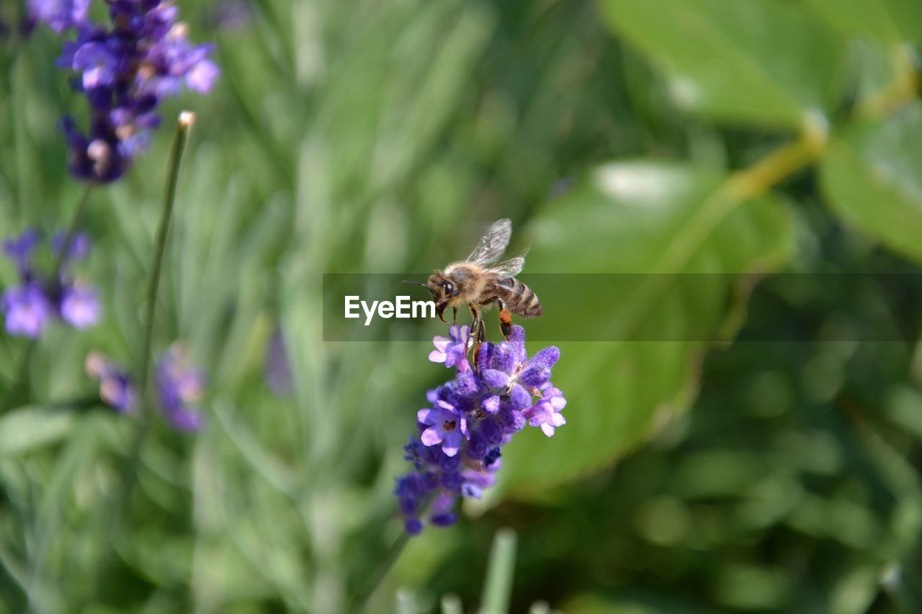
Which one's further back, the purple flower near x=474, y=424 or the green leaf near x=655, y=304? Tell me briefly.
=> I think the green leaf.
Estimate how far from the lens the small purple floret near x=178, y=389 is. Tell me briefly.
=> I'd say 202 millimeters.
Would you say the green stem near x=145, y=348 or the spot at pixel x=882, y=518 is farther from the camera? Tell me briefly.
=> It would be the spot at pixel x=882, y=518.
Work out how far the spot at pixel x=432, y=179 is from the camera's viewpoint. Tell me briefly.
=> About 262 millimeters from the camera.
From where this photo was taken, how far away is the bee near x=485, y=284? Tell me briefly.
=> Close to 152 millimeters.
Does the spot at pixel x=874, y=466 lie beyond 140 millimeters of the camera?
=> Yep
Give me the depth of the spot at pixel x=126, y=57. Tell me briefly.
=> Estimated at 151 millimeters.
